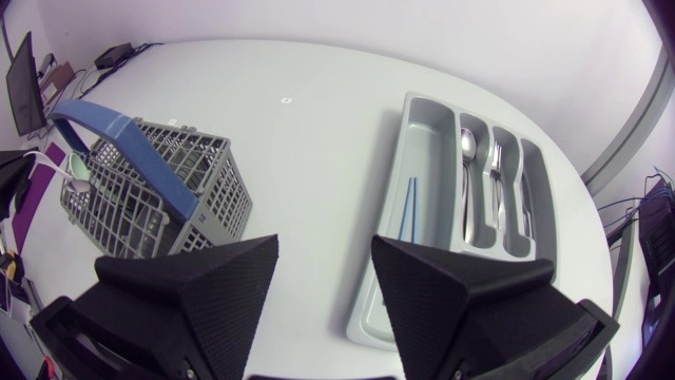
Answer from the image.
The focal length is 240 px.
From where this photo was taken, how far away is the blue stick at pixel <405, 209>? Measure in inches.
About 11.7 inches.

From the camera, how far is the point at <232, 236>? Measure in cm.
Roughly 24.3 centimetres from the viewpoint.

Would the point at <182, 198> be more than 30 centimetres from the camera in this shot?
nope

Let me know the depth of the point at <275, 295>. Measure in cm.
I'd estimate 23.7 centimetres.

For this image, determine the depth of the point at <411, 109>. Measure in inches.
The depth is 14.2 inches.

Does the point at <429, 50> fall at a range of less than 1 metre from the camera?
yep

